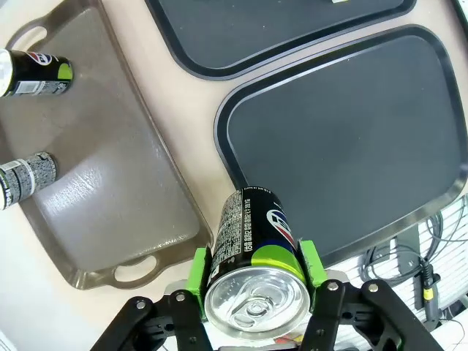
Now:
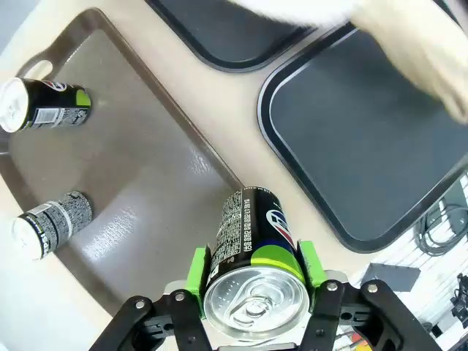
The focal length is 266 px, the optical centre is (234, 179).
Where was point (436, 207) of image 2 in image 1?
[386, 244]
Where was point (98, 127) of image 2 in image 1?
[74, 100]
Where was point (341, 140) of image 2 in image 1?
[290, 164]
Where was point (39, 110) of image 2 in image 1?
[21, 82]
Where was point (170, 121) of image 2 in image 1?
[136, 109]
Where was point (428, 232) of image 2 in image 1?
[372, 265]
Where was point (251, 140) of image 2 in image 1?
[205, 144]
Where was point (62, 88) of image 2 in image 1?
[47, 61]
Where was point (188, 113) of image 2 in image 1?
[153, 106]
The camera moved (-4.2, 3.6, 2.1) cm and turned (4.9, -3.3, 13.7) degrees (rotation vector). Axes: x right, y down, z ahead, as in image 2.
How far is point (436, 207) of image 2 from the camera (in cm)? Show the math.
In image 1: (386, 244)
Lens distortion: too large to triangulate
Depth by eye ≈ 44.3 cm
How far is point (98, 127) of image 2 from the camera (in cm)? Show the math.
In image 1: (74, 100)
Lens distortion: too large to triangulate
Depth by eye ≈ 29.8 cm
